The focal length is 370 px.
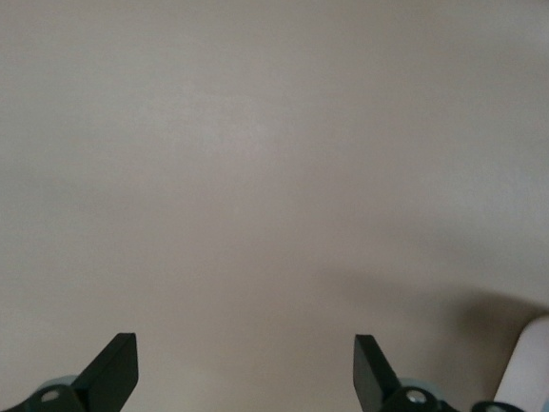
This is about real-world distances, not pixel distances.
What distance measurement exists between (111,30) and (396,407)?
62.9 centimetres

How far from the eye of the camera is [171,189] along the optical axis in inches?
22.49

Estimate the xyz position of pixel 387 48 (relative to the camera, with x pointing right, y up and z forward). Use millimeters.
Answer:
(157, 219, 517)

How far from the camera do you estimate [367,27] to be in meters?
0.52

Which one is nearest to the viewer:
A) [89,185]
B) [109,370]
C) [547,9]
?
[109,370]

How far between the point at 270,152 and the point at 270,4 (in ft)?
0.69

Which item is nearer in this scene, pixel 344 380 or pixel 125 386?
pixel 125 386

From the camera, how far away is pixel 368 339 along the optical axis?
0.15 metres

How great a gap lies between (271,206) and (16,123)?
1.443ft

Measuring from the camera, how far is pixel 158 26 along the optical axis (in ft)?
1.81

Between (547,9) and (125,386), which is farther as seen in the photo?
(547,9)

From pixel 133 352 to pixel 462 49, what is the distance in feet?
1.80

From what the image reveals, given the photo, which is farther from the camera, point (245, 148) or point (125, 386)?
point (245, 148)

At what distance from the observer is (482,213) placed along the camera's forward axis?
52.0 cm

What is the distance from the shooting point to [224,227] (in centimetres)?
56.7

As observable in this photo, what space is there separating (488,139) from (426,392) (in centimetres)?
50.1

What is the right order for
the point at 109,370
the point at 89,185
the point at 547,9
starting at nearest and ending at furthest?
the point at 109,370
the point at 547,9
the point at 89,185

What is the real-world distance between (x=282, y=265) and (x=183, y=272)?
0.16 metres

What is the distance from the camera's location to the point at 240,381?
0.58 meters

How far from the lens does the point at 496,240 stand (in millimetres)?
521

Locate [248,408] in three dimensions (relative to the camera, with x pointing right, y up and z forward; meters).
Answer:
(-0.042, -0.330, 0.587)

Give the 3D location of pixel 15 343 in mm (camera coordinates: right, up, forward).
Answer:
(-455, -243, 629)

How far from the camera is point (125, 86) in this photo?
0.57 meters
